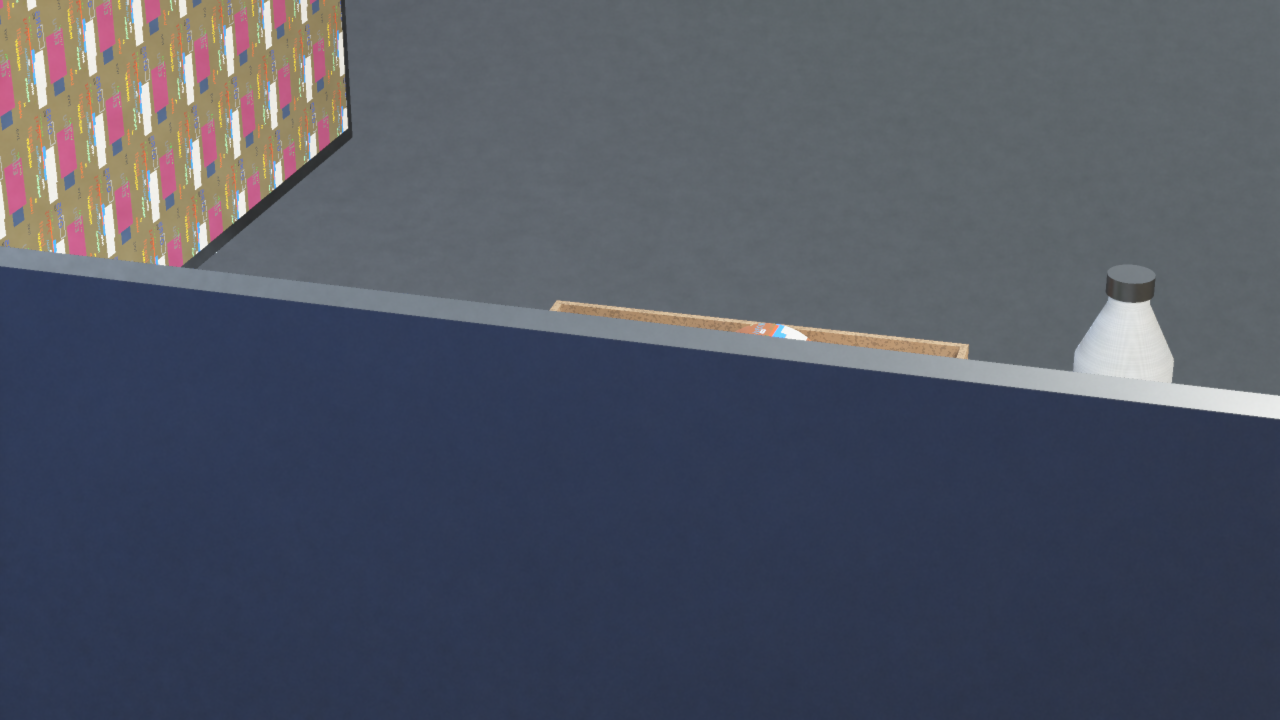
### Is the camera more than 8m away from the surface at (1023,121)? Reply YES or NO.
NO

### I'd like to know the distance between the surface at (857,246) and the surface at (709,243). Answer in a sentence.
The distance is about 0.26m.

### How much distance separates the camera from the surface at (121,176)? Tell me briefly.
1.62m or so.

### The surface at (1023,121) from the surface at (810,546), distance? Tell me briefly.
4.11m

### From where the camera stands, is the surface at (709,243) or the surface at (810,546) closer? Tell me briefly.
Should be the surface at (810,546).

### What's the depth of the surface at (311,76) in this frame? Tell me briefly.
About 1.88m.

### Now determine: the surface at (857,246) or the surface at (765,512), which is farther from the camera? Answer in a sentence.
The surface at (857,246) is deeper.

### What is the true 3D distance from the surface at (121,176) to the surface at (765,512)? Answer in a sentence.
That's roughly 0.73m.

